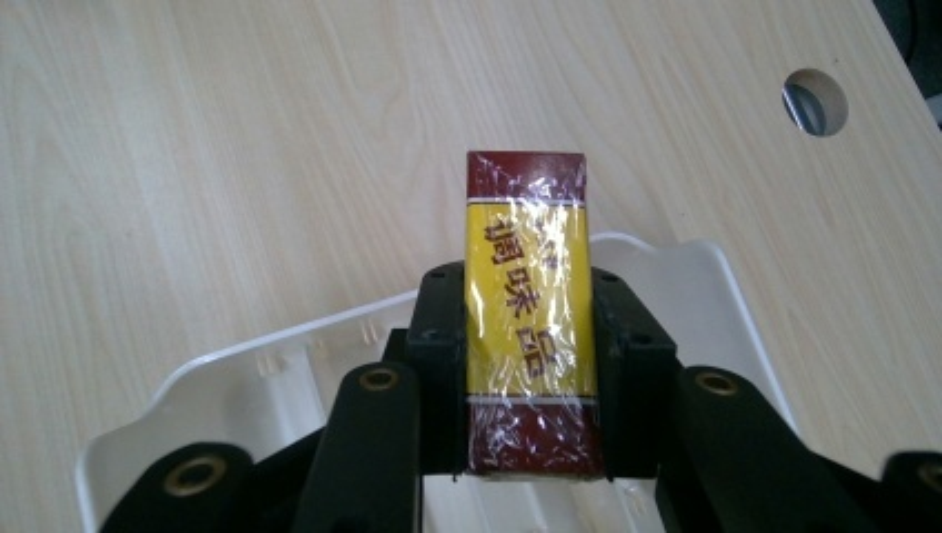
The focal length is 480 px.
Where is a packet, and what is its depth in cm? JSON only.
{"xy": [534, 438], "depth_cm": 7.9}
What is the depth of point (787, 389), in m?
0.281
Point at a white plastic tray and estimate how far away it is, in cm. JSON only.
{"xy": [247, 396], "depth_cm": 23.4}
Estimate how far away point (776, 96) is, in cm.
31.7
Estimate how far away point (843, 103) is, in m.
0.325
